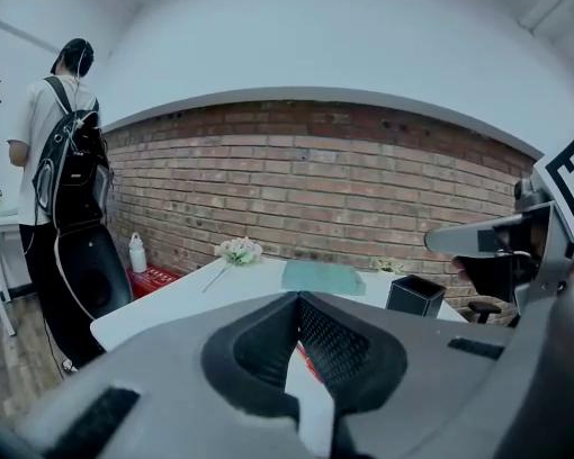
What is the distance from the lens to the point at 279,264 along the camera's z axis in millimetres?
673

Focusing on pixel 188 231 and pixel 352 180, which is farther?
pixel 188 231

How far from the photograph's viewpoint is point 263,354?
3.10 inches

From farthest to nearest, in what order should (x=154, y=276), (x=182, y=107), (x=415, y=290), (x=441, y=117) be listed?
(x=154, y=276), (x=182, y=107), (x=441, y=117), (x=415, y=290)

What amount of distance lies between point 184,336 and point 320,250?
2.159ft

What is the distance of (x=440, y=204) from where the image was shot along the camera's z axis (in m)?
0.560

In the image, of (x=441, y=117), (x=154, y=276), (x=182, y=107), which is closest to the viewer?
(x=441, y=117)

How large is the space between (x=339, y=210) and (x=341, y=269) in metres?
0.229

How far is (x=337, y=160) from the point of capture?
0.631 meters

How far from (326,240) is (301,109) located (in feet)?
1.899

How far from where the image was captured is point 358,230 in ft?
2.129

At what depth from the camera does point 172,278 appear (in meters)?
0.820

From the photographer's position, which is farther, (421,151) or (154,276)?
(154,276)

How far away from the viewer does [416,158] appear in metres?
0.558

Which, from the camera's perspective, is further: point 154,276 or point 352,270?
point 154,276

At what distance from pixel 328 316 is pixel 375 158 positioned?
2.297ft

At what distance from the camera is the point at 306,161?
25.83 inches

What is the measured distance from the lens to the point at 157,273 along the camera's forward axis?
0.823 m

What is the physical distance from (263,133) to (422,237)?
82.7 cm

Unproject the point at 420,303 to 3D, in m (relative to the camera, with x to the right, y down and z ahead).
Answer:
(0.243, 0.144, 0.255)

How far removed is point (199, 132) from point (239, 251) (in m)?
0.657

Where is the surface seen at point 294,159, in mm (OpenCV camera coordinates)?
(29, -293, 665)

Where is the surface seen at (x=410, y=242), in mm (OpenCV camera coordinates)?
(509, 65, 609)
